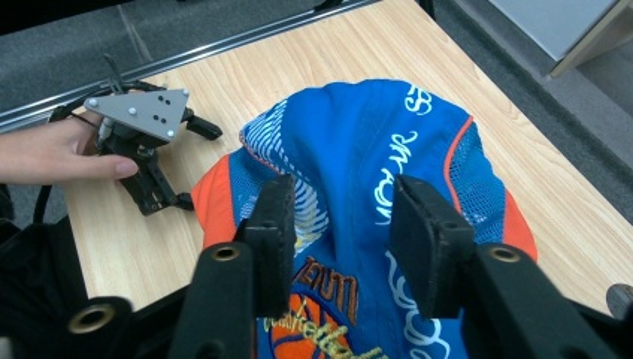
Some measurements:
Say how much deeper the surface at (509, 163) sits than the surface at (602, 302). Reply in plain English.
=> I'd say 73 mm.
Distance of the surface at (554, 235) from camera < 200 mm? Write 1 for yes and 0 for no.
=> 0
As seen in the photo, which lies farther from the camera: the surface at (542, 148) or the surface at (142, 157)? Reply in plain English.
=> I think the surface at (542, 148).
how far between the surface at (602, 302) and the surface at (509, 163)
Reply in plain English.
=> Straight line: 185 mm.
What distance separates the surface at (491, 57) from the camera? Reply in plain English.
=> It's roughly 1407 mm from the lens.
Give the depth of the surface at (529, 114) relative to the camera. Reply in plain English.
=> 1275 mm.
